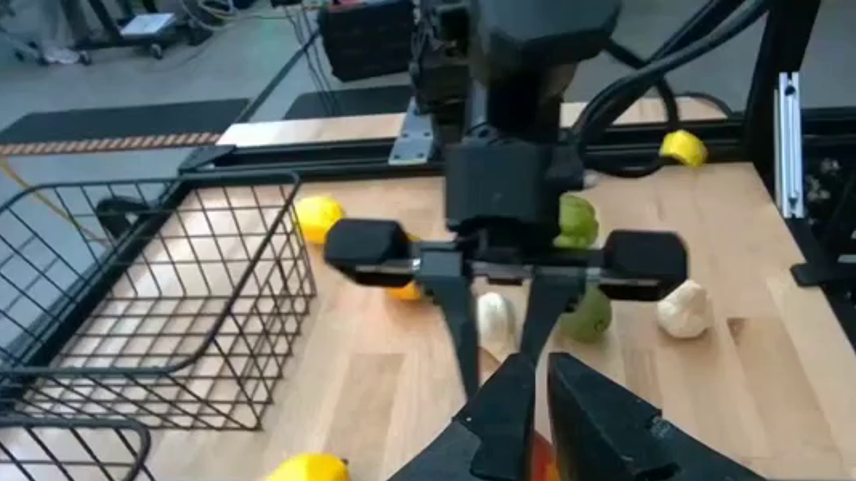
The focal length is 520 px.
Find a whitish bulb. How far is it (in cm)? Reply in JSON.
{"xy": [685, 307], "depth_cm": 42.8}
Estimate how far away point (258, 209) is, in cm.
64.3
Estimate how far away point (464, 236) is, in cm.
27.5
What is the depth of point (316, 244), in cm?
58.3
